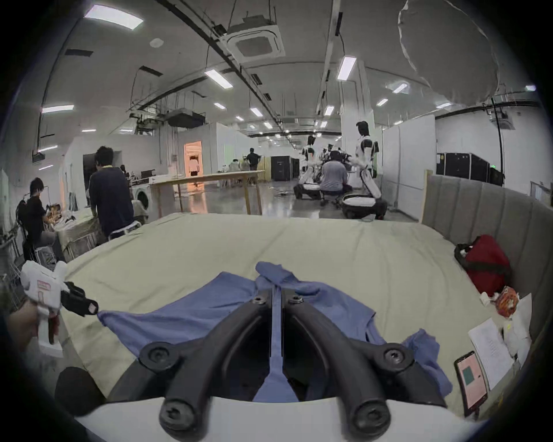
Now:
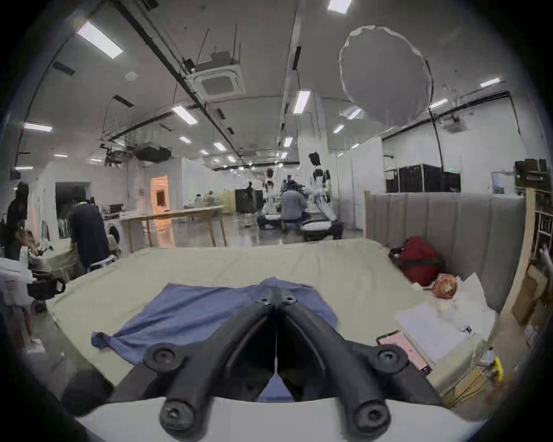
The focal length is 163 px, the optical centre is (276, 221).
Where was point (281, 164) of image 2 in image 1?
[319, 134]
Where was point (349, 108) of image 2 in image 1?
[395, 81]
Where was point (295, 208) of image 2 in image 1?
[336, 180]
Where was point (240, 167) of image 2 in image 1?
[277, 135]
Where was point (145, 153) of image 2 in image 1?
[177, 120]
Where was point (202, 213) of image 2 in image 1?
[236, 179]
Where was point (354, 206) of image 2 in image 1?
[399, 186]
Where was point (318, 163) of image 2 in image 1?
[366, 133]
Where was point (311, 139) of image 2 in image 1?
[354, 110]
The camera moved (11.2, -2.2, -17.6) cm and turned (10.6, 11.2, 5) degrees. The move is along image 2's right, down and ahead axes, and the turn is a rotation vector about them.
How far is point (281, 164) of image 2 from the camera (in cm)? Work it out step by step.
Same point in image 1: (319, 134)
Lens distortion: too large to triangulate
Depth by eye ≈ 836.9 cm
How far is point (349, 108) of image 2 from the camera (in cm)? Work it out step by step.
Same point in image 1: (395, 81)
Lens distortion: too large to triangulate
Depth by eye ≈ 579.8 cm
